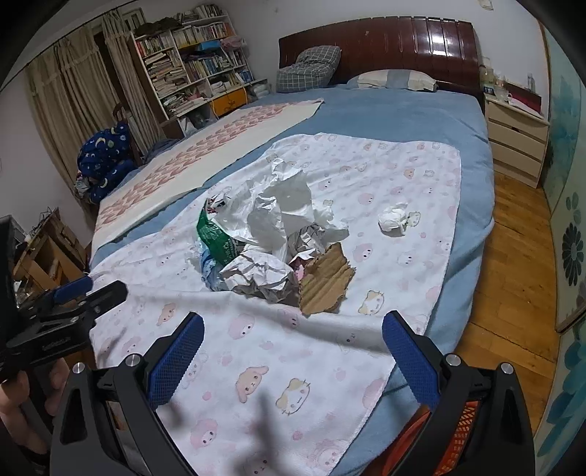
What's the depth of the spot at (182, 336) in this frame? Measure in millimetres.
85 mm
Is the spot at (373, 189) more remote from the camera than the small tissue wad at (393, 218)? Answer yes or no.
Yes
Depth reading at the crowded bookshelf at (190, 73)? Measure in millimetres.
1738 mm
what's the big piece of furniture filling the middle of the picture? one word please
bed
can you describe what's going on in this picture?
it's a bedroom with a big bed, and a patterned white sheet is spread over part of it with a pile of crumpled trash on top. there's a full bookshelf and curtains in the back left, and a wooden floor on the right. black gripper parts show along the bottom and left edges.
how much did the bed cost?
can't tell from the photo
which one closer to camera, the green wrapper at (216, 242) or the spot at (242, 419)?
The spot at (242, 419)
